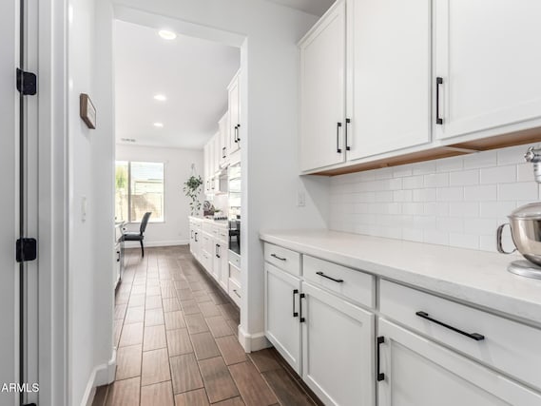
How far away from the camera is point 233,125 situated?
3120 millimetres

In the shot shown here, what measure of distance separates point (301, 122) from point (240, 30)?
0.81 m

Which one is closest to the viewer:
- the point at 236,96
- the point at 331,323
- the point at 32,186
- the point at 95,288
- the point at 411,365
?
the point at 411,365

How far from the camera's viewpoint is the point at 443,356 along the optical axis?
82 cm

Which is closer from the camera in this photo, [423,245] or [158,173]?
[423,245]

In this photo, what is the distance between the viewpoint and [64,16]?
3.79 feet

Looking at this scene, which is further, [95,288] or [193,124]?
[193,124]

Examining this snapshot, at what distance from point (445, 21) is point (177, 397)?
2291 millimetres

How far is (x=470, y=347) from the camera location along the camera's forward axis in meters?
0.74

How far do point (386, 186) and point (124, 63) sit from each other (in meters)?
3.17

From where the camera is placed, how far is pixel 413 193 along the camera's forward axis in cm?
163

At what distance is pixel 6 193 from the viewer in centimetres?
105

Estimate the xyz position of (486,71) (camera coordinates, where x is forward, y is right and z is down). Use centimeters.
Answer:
(99, 78, -47)

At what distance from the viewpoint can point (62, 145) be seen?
115 cm

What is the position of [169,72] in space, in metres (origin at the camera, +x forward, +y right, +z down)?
(3.43, -1.23, -1.59)

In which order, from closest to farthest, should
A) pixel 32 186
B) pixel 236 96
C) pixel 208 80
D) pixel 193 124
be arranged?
pixel 32 186
pixel 236 96
pixel 208 80
pixel 193 124

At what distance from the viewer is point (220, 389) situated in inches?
66.2

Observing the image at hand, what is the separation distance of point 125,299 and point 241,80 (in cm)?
283

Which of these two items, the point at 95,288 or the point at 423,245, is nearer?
the point at 423,245

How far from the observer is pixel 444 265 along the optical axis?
96 centimetres

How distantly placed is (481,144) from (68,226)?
70.2 inches

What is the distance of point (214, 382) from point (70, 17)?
6.73ft

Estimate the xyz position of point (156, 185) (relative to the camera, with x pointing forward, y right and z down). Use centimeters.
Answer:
(770, -311, -47)
